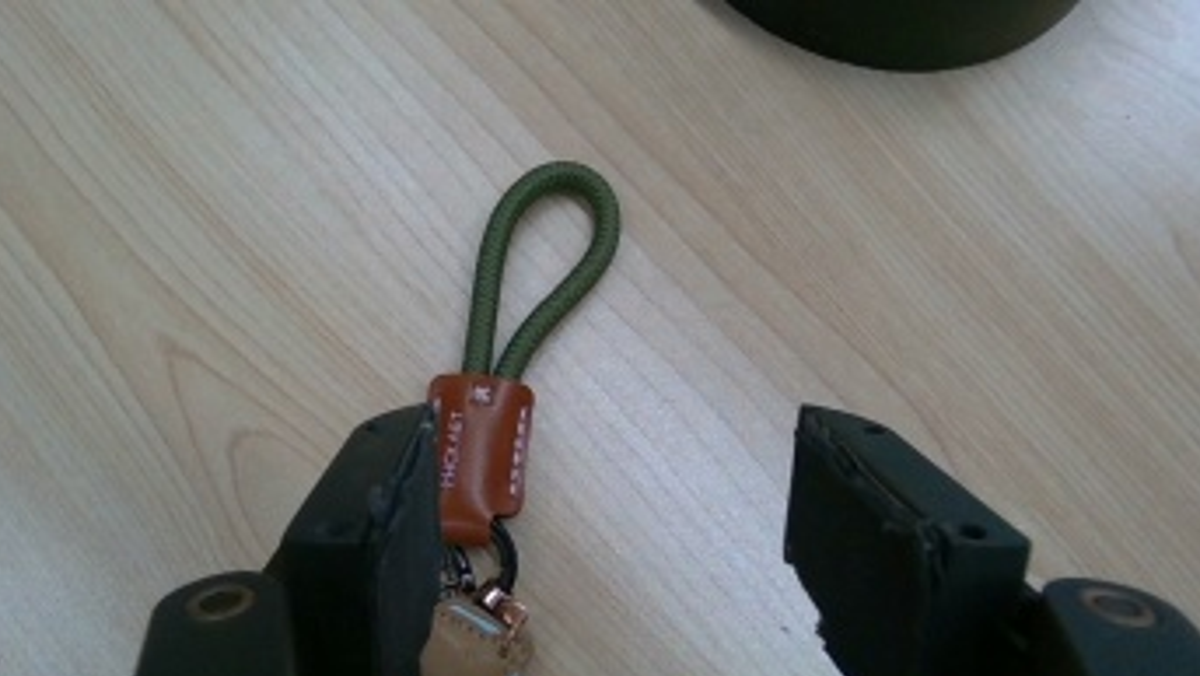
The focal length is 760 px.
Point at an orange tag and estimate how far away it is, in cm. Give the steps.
Pixel: (484, 404)
Endpoints: (482, 376), (482, 544)
Span in the image = 544 - 376 = 168 px
Real span ≈ 3.9 cm
Distance = focal length × real span / span in the image = 760 × 3.9 / 168 = 17.6 cm
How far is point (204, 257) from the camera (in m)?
0.197
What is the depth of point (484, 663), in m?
0.173
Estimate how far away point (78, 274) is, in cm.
19.4
